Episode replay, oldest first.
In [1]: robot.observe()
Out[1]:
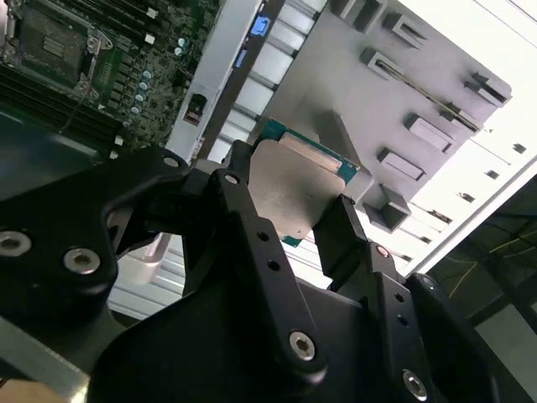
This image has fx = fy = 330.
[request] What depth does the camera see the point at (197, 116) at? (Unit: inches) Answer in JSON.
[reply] {"estimate_in": 8.1}
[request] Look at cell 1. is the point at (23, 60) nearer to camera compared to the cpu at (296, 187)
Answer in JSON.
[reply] {"estimate": false}
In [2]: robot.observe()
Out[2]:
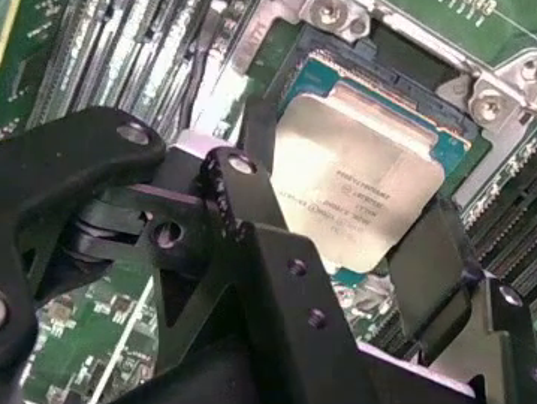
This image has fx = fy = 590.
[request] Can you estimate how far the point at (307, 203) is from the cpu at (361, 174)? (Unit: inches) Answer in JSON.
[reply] {"estimate_in": 0.6}
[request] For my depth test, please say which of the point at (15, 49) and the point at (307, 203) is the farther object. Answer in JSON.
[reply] {"estimate": "point at (307, 203)"}
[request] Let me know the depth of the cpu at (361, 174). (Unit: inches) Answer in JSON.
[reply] {"estimate_in": 5.6}
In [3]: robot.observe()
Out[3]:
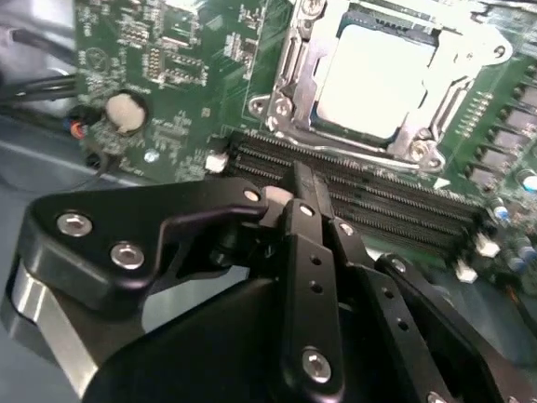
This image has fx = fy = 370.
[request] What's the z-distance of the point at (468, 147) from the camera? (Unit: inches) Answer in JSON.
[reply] {"estimate_in": 7.1}
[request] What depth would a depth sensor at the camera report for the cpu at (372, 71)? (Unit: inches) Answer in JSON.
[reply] {"estimate_in": 6.4}
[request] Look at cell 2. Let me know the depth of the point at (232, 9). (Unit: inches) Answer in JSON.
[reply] {"estimate_in": 5.6}
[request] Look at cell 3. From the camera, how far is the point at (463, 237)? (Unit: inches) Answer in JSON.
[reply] {"estimate_in": 7.9}
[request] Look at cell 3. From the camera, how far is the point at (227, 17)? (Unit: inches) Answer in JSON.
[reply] {"estimate_in": 6.6}
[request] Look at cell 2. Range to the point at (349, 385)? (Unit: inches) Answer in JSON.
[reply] {"estimate_in": 2.7}
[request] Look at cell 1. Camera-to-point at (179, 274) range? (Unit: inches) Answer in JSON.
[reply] {"estimate_in": 20.2}
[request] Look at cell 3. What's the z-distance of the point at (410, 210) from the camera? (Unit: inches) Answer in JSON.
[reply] {"estimate_in": 8.0}
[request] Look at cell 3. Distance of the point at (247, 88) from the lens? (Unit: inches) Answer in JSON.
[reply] {"estimate_in": 7.2}
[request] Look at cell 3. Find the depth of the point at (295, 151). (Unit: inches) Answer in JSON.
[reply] {"estimate_in": 7.7}
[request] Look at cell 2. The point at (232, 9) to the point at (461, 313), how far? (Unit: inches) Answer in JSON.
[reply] {"estimate_in": 3.5}
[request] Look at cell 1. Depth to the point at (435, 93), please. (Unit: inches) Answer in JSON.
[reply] {"estimate_in": 13.9}
